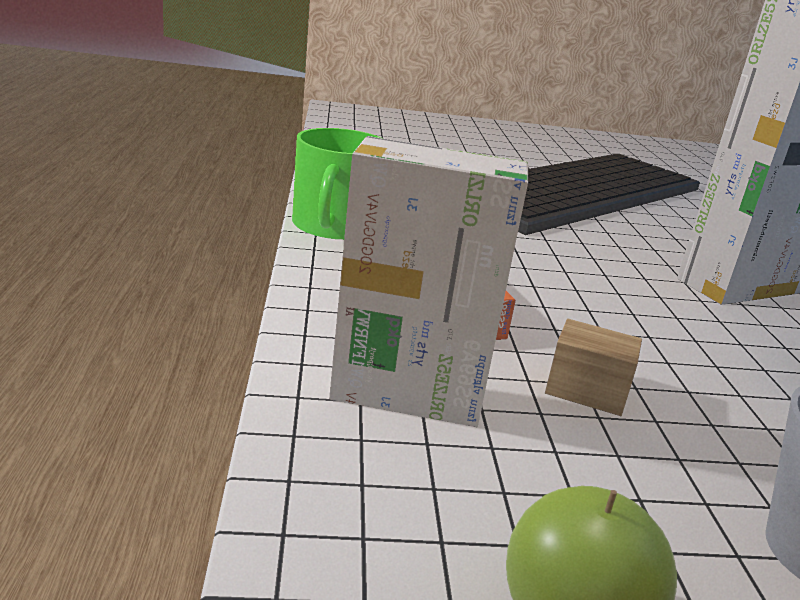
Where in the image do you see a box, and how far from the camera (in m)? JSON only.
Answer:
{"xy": [424, 277], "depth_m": 0.413}

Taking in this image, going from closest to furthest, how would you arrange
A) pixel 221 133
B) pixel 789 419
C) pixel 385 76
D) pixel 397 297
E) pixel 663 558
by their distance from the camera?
1. pixel 663 558
2. pixel 789 419
3. pixel 397 297
4. pixel 385 76
5. pixel 221 133

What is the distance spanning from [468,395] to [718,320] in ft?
0.979

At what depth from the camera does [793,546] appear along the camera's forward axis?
368 millimetres

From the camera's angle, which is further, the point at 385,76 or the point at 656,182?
the point at 385,76

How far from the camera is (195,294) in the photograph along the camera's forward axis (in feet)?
6.647

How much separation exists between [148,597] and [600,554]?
1.032 m

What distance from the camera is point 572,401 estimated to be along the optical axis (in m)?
0.489

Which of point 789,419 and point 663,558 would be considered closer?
point 663,558

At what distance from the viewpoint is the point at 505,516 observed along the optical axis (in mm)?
385

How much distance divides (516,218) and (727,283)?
0.344 metres

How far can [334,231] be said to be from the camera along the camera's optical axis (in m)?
0.684

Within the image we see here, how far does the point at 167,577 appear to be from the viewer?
3.862ft

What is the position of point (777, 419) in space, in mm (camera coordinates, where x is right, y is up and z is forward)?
(253, -80, 501)

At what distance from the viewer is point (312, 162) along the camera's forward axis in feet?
2.174

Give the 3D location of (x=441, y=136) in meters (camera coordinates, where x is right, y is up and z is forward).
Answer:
(0.060, 0.235, 1.078)

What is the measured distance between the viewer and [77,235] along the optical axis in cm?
227.1

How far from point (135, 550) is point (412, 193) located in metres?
1.041
